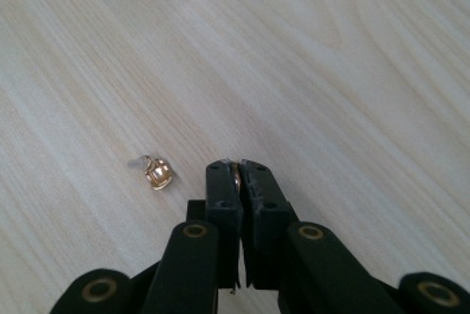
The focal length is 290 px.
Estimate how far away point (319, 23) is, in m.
0.14
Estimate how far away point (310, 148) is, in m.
0.13
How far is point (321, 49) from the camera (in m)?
0.13
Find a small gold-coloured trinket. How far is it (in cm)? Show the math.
Position in the image: (155, 166)
Opposite edges: (141, 158), (168, 183)
Size in pixels = √((168 − 141)² + (183 − 158)²) = 37 px
Actual size ≈ 1.7 cm
Depth = focal length × actual size ÷ size in pixels = 290 × 1.7 ÷ 37 = 13.3 cm
